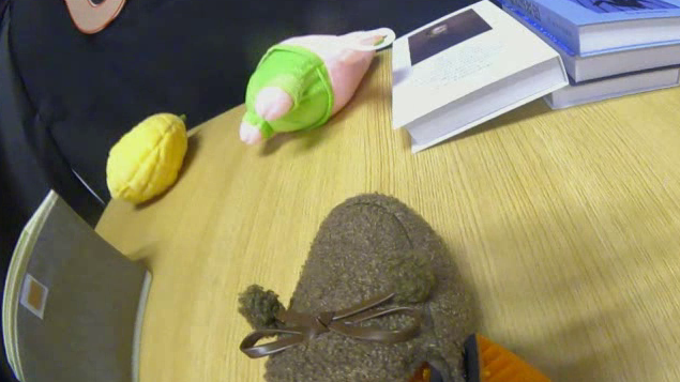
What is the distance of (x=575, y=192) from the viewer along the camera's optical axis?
20.0 centimetres

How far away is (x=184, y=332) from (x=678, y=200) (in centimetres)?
43.4

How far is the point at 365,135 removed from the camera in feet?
1.191

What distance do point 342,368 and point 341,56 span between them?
0.335 m

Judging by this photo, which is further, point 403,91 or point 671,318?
point 403,91

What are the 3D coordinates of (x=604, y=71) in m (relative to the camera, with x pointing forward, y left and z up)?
(0.218, -0.213, 0.122)

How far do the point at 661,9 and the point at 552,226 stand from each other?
25.1cm

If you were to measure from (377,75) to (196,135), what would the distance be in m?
0.388

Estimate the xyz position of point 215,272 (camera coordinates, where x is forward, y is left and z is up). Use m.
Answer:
(0.332, 0.130, -0.089)

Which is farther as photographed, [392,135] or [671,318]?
[392,135]

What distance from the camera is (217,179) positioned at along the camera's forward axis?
46.4 centimetres

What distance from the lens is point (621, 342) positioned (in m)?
0.124

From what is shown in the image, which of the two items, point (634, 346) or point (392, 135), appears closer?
point (634, 346)

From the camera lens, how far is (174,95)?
0.736 metres

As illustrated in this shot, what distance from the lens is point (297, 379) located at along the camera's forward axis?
11.1 centimetres

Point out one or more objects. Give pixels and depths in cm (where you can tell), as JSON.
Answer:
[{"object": "white book", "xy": [468, 74], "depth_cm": 28.2}, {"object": "table", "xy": [673, 223], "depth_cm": 14.4}, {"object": "brown fuzzy shoe", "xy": [366, 300], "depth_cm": 13.4}, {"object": "thin brown bow", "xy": [323, 324], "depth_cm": 12.9}, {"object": "yellow plush toy", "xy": [146, 157]}]

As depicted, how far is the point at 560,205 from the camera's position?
200 millimetres

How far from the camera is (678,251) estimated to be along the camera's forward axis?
0.132 m
